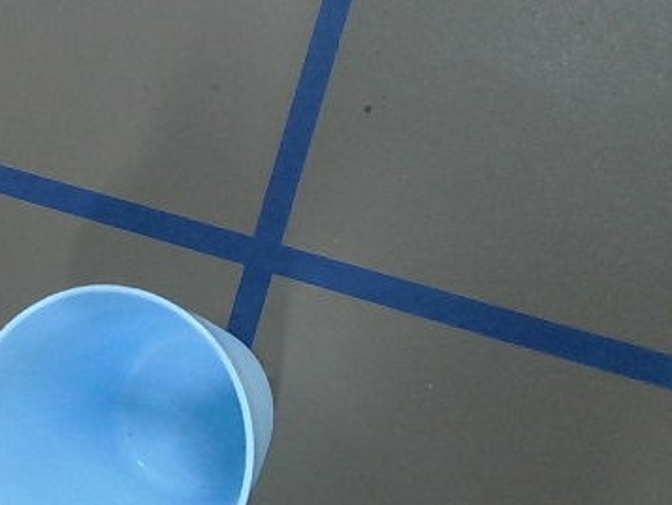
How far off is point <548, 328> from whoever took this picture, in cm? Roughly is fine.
28
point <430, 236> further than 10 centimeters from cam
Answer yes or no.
yes
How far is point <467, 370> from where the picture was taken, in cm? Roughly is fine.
28
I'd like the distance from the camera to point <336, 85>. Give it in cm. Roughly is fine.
29
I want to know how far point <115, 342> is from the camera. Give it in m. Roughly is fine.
0.27
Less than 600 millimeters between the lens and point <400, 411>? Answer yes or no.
yes
